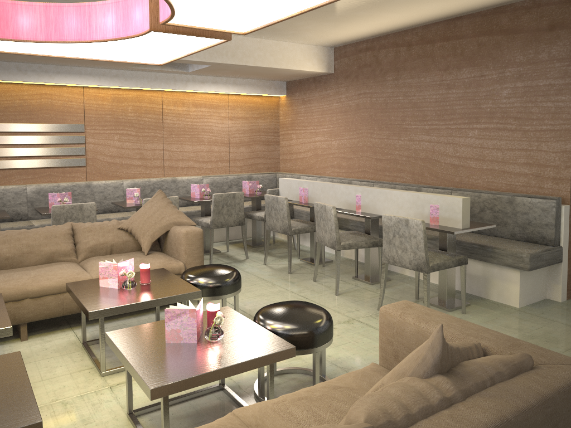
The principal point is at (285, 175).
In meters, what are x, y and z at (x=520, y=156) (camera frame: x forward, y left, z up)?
(4.30, -2.05, 0.16)

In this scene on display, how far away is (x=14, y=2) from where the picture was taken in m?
2.77

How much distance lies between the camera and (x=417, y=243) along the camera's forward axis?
3.49 m

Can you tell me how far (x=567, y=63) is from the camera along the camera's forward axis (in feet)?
12.9

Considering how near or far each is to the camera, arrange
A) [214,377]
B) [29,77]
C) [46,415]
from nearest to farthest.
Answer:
[214,377]
[46,415]
[29,77]

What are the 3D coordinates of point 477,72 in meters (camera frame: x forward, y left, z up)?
(4.62, -1.79, 0.97)

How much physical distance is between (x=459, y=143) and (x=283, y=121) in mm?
3105

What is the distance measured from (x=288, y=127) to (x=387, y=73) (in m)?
2.06

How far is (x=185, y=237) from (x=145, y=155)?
2.76 m

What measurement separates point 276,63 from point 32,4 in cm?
334

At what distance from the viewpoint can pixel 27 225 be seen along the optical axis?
5123 millimetres

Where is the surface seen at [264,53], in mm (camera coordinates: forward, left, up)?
(5739, 250, 1421)

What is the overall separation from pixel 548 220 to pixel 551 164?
0.48m

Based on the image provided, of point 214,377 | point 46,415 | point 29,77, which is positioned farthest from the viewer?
point 29,77

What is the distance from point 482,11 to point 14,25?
384 centimetres

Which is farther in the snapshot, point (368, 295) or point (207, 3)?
point (368, 295)

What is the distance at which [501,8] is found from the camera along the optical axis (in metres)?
4.39

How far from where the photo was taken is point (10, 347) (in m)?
3.19

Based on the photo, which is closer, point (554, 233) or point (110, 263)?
point (110, 263)

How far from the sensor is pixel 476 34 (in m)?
4.60

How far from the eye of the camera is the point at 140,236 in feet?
13.1

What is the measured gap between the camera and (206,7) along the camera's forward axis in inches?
84.6
